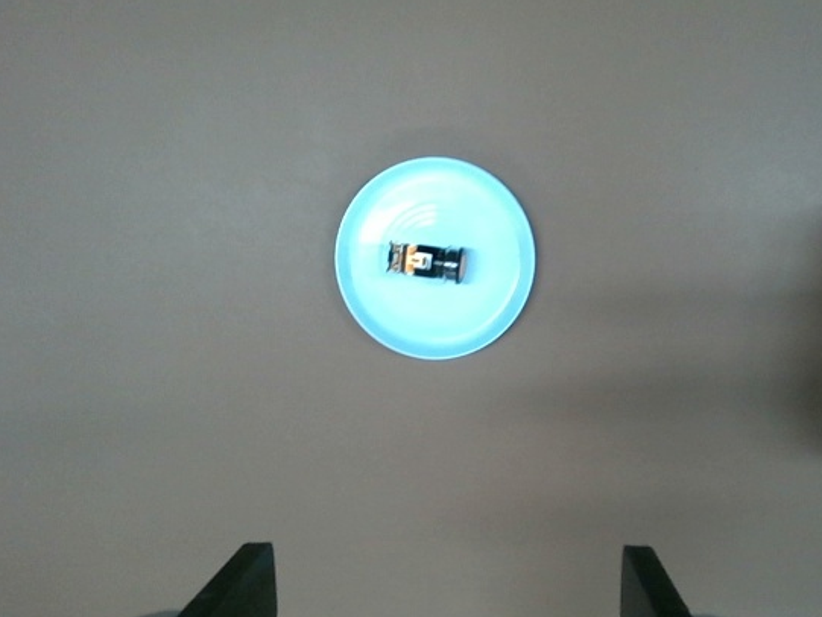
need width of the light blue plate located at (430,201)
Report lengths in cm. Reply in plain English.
The real-world width of the light blue plate located at (430,201) is close to 18.5cm.

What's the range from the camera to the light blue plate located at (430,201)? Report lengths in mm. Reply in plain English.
In camera coordinates, the light blue plate located at (430,201) has a depth of 550mm.

